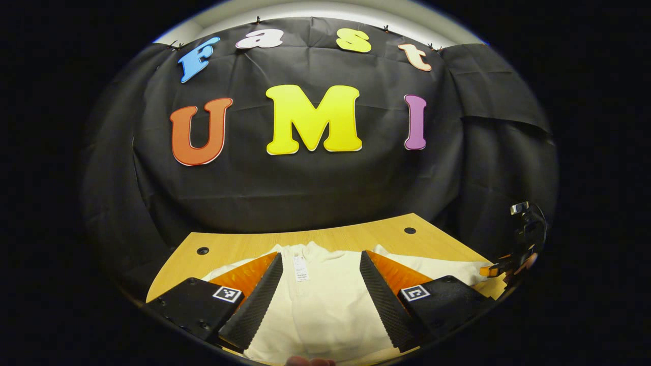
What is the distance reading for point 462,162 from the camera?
696mm

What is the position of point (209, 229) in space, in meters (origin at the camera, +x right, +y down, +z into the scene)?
(-0.517, 0.218, 0.581)

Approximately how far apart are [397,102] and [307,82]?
38.2cm

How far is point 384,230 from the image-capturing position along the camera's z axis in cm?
60.5

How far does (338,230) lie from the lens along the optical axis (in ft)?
2.08

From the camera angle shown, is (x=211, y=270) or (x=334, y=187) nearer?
(x=211, y=270)

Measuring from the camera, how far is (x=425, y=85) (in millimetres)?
550

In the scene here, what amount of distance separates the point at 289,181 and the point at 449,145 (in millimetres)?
866

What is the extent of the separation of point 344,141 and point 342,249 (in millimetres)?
429

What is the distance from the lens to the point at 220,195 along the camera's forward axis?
1.800 feet

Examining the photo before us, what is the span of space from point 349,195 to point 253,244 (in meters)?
0.43

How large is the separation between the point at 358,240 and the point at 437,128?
733 millimetres

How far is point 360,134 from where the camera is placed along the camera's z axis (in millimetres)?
577

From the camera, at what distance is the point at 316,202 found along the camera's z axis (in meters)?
0.63

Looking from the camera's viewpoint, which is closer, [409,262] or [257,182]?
[409,262]

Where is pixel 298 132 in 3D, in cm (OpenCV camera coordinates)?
(-9.0, -21.4, 53.2)

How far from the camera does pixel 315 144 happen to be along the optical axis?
0.56 metres

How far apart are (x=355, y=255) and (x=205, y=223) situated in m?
0.64

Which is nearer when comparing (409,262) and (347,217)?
(409,262)

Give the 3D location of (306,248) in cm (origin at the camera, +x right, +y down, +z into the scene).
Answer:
(-5.5, 22.8, 49.1)

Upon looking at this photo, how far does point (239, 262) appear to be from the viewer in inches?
16.47
